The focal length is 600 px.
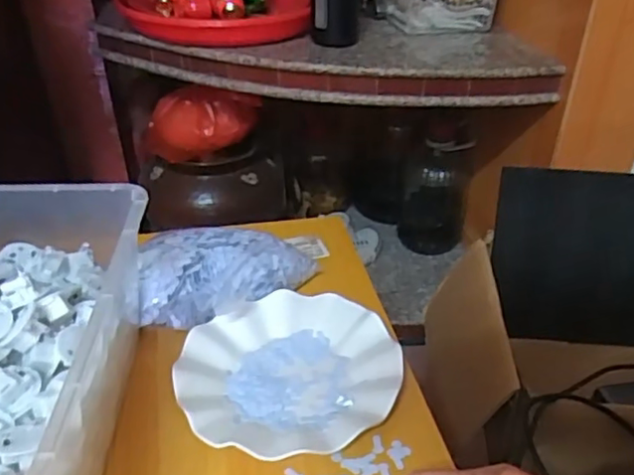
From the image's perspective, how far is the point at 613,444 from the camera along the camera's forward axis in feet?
1.787

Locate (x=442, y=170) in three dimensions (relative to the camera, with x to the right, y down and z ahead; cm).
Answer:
(28.4, -15.0, 134.3)

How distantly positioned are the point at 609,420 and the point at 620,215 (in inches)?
12.30

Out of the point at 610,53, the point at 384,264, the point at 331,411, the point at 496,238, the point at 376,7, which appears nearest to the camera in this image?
the point at 331,411

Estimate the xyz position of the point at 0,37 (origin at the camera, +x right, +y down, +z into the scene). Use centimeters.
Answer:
(-53.9, -34.1, 110.5)

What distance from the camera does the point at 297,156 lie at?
148.3 cm

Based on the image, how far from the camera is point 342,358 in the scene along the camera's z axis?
0.533 metres

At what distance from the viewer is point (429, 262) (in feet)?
4.661

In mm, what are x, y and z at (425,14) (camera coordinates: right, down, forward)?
(198, -401, 1097)

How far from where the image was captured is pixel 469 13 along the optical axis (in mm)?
1109

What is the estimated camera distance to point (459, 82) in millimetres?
971

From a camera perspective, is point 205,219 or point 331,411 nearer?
point 331,411

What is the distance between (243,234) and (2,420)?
1.014 ft

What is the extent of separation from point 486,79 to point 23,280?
0.785m

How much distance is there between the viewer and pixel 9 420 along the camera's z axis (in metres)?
0.350

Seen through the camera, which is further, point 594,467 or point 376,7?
point 376,7

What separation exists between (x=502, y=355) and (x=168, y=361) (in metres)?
0.327

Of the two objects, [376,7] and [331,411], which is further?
[376,7]

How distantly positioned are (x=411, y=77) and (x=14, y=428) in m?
0.784

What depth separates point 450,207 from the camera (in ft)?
4.593

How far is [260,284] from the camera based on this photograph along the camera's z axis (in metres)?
0.574

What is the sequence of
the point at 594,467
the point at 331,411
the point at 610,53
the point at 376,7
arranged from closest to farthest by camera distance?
the point at 331,411, the point at 594,467, the point at 610,53, the point at 376,7

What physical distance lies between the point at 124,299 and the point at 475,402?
1.148 ft
